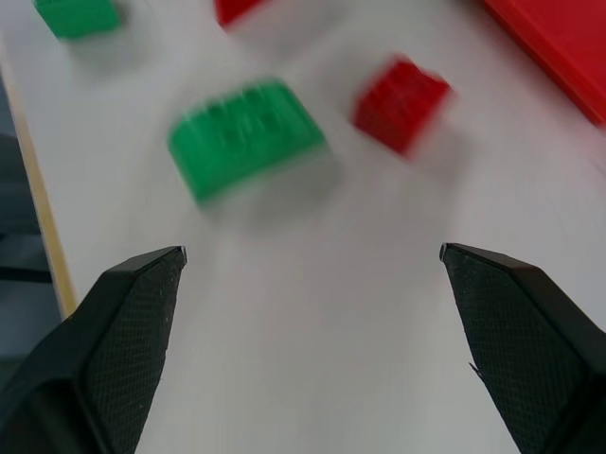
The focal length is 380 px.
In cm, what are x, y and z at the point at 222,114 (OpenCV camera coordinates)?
(-3.2, -4.8, 16.1)

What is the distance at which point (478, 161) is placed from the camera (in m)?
0.176

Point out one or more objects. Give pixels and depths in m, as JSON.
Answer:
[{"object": "long green brick", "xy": [248, 138], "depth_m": 0.157}]

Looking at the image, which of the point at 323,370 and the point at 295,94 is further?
the point at 295,94

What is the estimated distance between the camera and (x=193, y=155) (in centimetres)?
15.6

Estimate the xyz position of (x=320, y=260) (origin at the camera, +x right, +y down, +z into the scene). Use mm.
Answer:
(10, 14, 157)

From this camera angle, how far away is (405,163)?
17.5 cm

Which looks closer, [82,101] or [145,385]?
[145,385]

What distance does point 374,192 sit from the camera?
0.170 meters

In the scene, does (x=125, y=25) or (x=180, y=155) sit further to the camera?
(x=125, y=25)

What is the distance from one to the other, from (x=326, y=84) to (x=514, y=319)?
0.153m

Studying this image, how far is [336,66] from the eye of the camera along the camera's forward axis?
196 millimetres

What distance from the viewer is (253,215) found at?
0.542 feet

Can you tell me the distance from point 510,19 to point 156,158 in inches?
7.56

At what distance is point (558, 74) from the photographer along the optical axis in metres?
0.185

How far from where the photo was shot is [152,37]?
0.205 meters

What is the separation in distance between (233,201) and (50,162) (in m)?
0.090

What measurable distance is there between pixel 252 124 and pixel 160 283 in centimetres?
9.4
